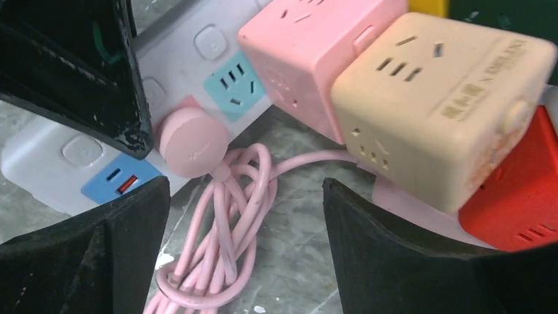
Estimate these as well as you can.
1. In top-left-origin pixel coordinates, is the y of the teal socket at pixel (x=234, y=84) minus the y of the red cube at pixel (x=516, y=190) negative or positive?
negative
2. If you removed whichever of the beige cube at pixel (x=444, y=95) or the teal socket at pixel (x=234, y=84) is further left in the image, which would remain?
the beige cube
3. Asked to hand over the left-hand one of the two as seen in the picture, which would you give, the red cube at pixel (x=516, y=190) or the pink cube at pixel (x=322, y=41)?
the pink cube
4. With left and right reversed by mistake, which of the pink plug at pixel (x=191, y=142) or the pink cube at pixel (x=322, y=41) would be picked as 'the one on the right'?
the pink plug
5. To slide the pink plug at pixel (x=191, y=142) horizontally in the image until it touches the beige cube at pixel (x=444, y=95), which way does the pink plug at pixel (x=191, y=142) move, right or left?
right
6. If you read the image row by row starting at the bottom edge, which of the red cube at pixel (x=516, y=190) or the teal socket at pixel (x=234, y=84) comes up first?
the red cube
